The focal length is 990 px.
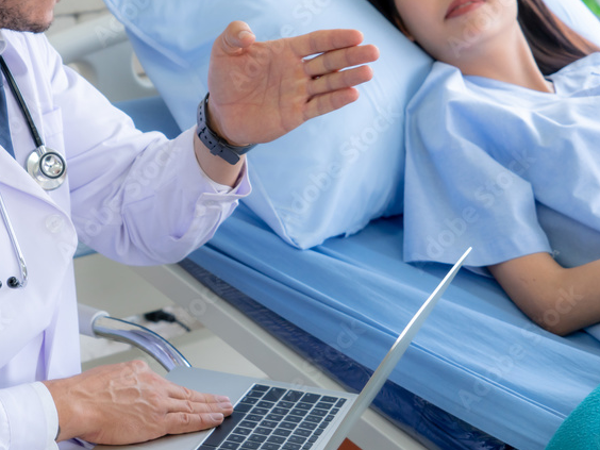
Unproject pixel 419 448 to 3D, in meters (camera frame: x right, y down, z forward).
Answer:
(0.15, 0.29, 1.30)

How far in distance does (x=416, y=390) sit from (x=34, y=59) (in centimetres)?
68

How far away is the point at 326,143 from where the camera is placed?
5.44 feet

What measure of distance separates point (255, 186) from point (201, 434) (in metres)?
0.58

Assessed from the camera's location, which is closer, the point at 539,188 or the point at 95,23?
the point at 539,188

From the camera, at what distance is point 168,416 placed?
112cm

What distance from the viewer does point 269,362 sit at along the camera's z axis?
151 cm

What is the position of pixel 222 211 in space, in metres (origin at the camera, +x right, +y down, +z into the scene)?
(-0.11, -0.02, 1.35)

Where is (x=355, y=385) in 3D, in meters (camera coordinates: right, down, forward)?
(0.08, 0.23, 1.43)

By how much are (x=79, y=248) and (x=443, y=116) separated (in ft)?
2.30

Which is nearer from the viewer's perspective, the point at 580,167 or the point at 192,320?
the point at 580,167

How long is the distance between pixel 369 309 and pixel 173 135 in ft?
2.21

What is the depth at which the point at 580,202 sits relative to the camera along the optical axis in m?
1.54

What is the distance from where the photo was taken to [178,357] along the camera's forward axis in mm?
1406

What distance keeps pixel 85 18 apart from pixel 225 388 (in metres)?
1.54

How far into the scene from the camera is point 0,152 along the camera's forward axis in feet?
3.59

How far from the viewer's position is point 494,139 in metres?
1.65

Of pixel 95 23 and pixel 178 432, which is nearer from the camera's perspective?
pixel 178 432

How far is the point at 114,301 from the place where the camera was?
203cm

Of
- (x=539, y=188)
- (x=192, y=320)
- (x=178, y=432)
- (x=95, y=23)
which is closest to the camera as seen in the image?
(x=178, y=432)

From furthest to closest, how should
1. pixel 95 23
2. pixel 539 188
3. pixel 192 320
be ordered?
pixel 192 320
pixel 95 23
pixel 539 188

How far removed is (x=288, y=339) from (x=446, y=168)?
1.25 feet

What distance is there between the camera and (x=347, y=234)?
1.69 meters
